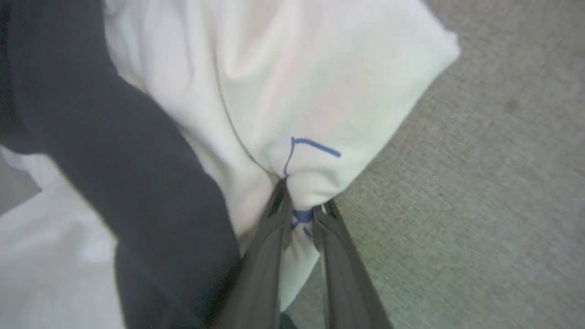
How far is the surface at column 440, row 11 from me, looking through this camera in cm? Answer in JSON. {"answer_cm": 8.7}
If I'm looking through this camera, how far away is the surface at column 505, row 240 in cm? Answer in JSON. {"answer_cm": 8.1}
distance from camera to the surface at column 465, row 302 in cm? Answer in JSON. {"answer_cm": 8.3}
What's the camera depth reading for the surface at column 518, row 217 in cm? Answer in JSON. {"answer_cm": 8.0}
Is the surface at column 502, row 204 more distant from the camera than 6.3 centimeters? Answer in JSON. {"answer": true}
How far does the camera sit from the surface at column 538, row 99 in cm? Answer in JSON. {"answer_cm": 7.9}
